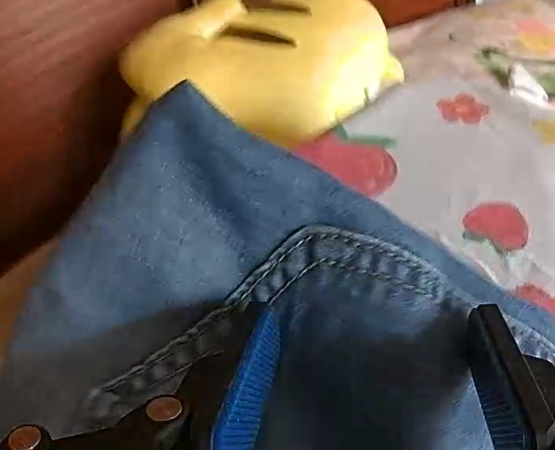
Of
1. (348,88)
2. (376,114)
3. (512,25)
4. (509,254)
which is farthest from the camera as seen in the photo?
(512,25)

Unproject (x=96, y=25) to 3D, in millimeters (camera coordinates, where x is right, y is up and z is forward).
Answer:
(-274, 279, 644)

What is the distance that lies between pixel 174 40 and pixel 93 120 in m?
0.239

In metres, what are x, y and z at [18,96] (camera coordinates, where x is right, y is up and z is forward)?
(-0.377, 0.172, 0.622)

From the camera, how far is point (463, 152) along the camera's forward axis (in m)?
0.313

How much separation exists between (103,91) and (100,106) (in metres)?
0.025

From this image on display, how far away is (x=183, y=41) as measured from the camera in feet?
1.818

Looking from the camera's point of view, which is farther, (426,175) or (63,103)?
(63,103)

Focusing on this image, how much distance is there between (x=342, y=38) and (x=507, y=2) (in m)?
0.660

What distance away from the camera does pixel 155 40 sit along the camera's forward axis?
0.573 meters

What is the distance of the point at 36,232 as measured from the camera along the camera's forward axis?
2.430ft

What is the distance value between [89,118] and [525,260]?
66.0cm

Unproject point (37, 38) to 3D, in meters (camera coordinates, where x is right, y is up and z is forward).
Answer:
(-0.345, 0.247, 0.598)

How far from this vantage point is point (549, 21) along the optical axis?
902mm

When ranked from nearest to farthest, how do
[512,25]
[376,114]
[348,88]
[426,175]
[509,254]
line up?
[509,254] < [426,175] < [376,114] < [348,88] < [512,25]

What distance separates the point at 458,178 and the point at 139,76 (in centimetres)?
40.4

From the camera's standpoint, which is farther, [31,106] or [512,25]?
[512,25]

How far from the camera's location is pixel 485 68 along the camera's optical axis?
0.760 metres

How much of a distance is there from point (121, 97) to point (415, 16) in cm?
68.7

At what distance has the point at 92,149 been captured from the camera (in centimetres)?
74.4

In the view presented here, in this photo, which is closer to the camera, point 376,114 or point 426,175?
point 426,175

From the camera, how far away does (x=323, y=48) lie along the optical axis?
0.597 m

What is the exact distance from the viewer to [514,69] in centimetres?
74.8
